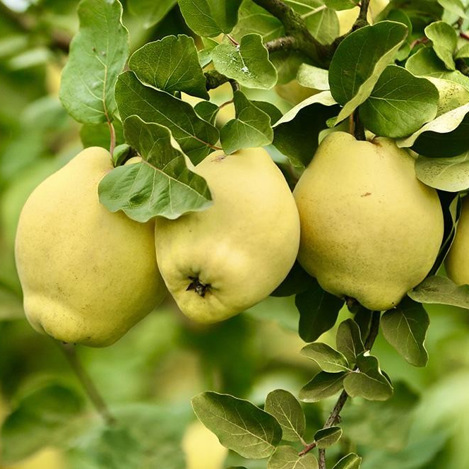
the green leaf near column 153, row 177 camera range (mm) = 795
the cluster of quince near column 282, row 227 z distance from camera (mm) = 783
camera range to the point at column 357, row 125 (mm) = 835
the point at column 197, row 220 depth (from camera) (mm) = 784
